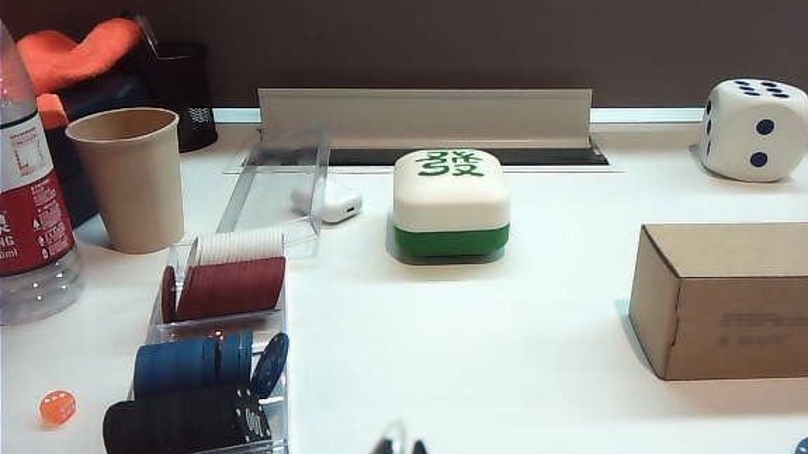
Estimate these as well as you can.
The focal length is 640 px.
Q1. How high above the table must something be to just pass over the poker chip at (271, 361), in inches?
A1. 1.5 in.

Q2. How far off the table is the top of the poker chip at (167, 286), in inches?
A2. 1.5 in.

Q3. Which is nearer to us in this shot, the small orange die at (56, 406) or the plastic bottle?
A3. The small orange die.

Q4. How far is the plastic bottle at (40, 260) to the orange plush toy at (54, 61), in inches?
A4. 10.6 in.

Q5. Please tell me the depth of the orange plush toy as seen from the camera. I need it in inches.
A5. 22.8 in.

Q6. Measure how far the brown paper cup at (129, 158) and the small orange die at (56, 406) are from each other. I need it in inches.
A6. 7.4 in.

